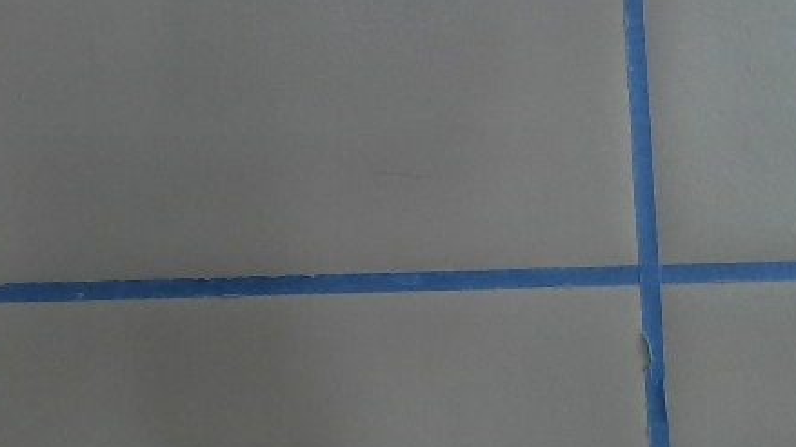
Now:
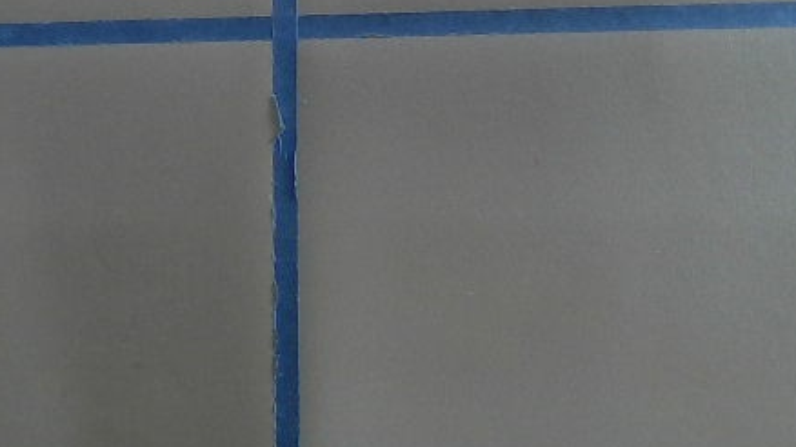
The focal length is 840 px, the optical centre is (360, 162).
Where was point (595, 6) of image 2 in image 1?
out of view
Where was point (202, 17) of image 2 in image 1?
[581, 266]
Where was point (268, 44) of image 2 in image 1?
[636, 289]
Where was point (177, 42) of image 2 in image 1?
[560, 287]
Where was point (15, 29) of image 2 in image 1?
[423, 276]
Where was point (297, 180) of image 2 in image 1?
[667, 403]
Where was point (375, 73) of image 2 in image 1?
[727, 312]
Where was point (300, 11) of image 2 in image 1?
[662, 262]
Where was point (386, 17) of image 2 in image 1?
[734, 266]
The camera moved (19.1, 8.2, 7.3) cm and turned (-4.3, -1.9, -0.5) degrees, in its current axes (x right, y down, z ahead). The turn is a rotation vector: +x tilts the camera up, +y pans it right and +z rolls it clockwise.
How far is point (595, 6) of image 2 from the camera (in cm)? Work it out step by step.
Match in image 1: out of view, so can't triangulate
Depth ≈ 34.1 cm
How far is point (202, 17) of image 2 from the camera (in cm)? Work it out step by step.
Match in image 1: (581, 266)
Lens distortion: small
With the camera's turn undone = (581, 266) rotated by (4.3, 1.9, 0.5) degrees = (609, 205)
Shift in x = 609 − 202 = 407 px
Pixels from centre = 609 − 360 = 249 px
Depth = (focal length × move right − pixels from centre × move ahead) ÷ shift = (840 × 19.1 − 249 × 7.3) ÷ 407 = (16044 − 1817.7) ÷ 407 = 14226.3 ÷ 407 = 35.0 cm
